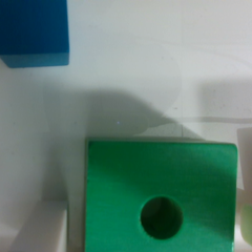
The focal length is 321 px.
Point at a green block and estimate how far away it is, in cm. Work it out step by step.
Location: (126, 184)
Opposite edges: (86, 195), (235, 197)
Size in the image = √((235 − 86)² + (197 − 195)²) = 149 px
Physical size ≈ 5.9 cm
Distance from the camera = focal length × physical size / size in the image = 321 × 5.9 / 149 = 12.7 cm
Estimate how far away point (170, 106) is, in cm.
15.9
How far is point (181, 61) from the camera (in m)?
0.16
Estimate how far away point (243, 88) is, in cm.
16.0
